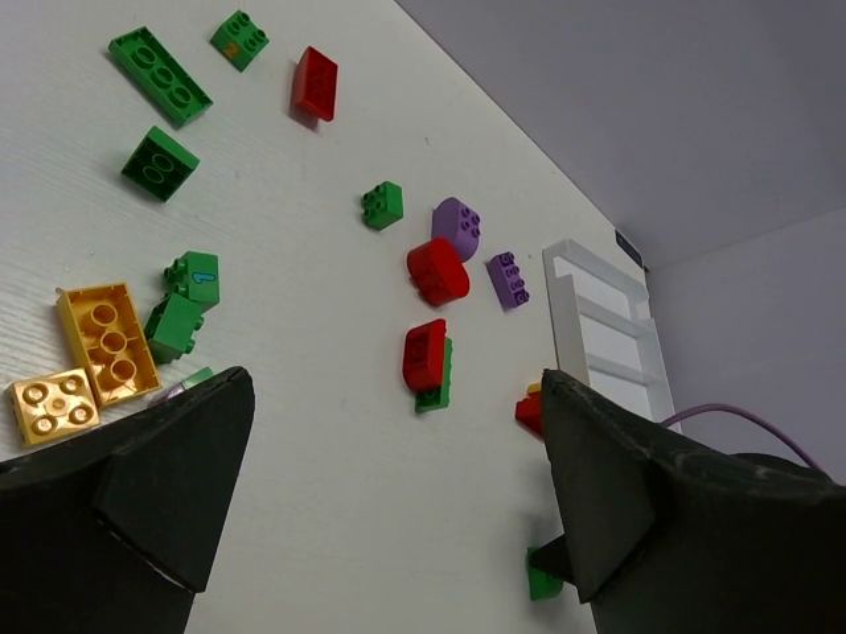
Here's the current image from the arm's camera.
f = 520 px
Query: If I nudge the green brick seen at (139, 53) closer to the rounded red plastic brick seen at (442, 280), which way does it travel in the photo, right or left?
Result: right
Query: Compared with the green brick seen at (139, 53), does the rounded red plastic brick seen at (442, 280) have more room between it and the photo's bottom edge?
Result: no
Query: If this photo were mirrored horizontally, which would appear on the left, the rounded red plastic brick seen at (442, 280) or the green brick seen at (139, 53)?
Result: the rounded red plastic brick
